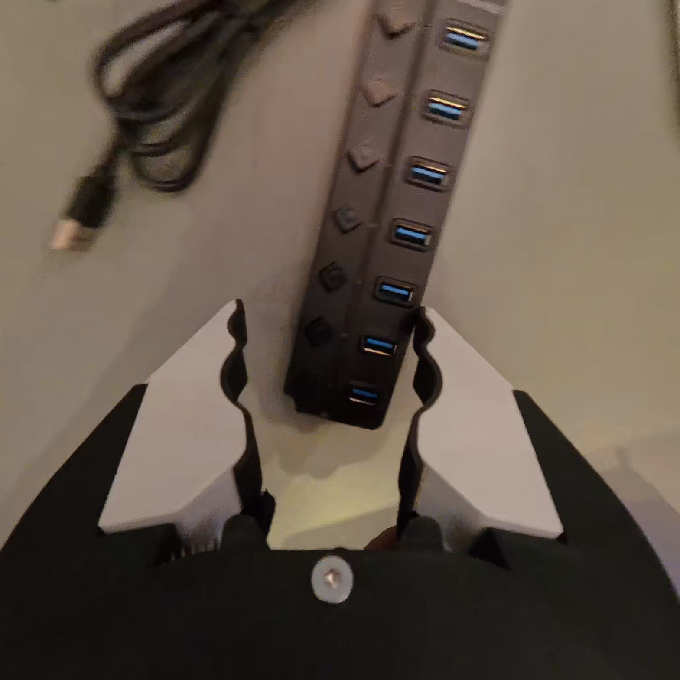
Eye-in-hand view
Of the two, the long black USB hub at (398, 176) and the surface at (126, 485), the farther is the long black USB hub at (398, 176).
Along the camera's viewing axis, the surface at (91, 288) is 150 millimetres out.
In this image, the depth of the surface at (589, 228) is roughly 159 millimetres.
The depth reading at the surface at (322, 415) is 158 millimetres.
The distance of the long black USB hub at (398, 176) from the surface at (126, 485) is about 130 millimetres.
